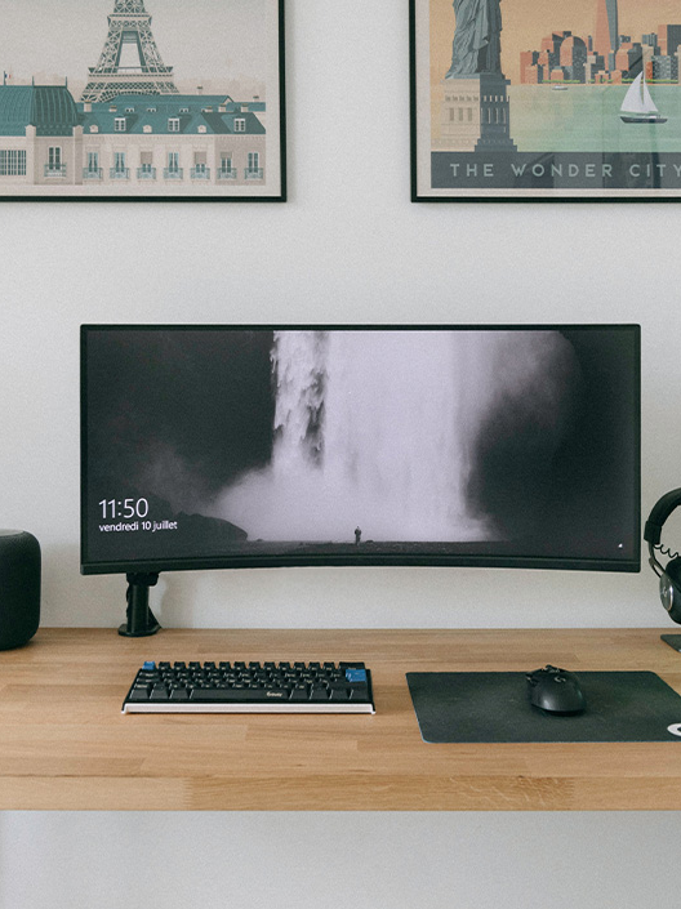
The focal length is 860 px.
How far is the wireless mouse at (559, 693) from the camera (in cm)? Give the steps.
Opposite edges: (527, 694), (583, 694)
Actual span ~ 7.4 cm
Span in the image = 583 - 527 = 56 px
Distance = focal length * actual span / span in the image = 860 * 7.4 / 56 = 113.6 cm
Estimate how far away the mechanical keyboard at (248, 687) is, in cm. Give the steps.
Opposite edges: (130, 687), (373, 686)
Actual span ~ 33.5 cm
Span in the image = sqrt((373 - 130)**2 + (687 - 686)**2) = 243 px
Distance = focal length * actual span / span in the image = 860 * 33.5 / 243 = 118.6 cm
